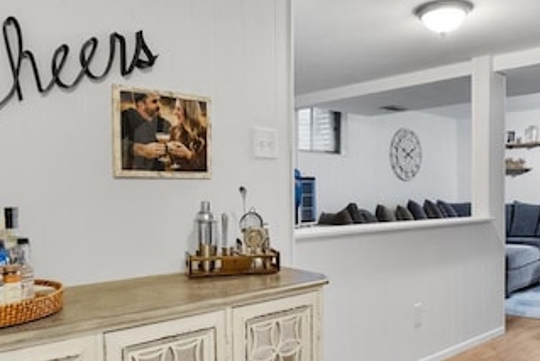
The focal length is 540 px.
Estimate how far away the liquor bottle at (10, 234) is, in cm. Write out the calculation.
Edge pixels: (11, 206), (11, 262)
Actual size ≈ 14.9 cm
Size in the image = 262 - 206 = 56 px
Depth = focal length × actual size / size in the image = 540 × 14.9 / 56 = 143.7 cm
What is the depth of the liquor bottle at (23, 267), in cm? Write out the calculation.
Edge pixels: (19, 237), (27, 299)
Actual size ≈ 16.1 cm
Size in the image = √((27 - 19)² + (299 - 237)²) = 63 px
Depth = focal length × actual size / size in the image = 540 × 16.1 / 63 = 138.0 cm
